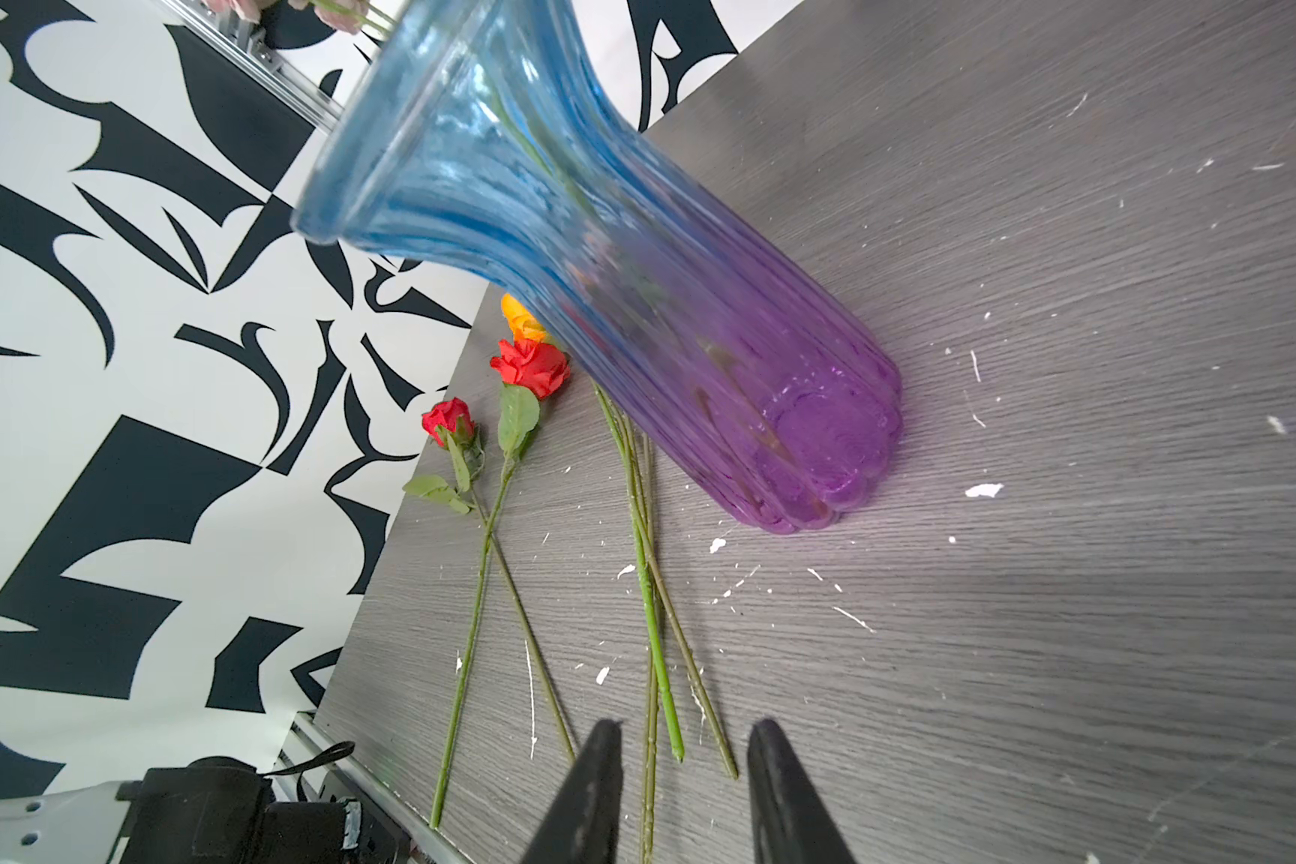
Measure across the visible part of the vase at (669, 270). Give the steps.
Real size ≈ 20.3 cm
Edge pixels: (368, 73), (901, 422)
Size in the image = √((901 − 368)² + (422 − 73)²) = 637 px
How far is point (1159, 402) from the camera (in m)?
0.176
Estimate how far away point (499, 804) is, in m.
0.326
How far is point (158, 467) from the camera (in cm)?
58.4
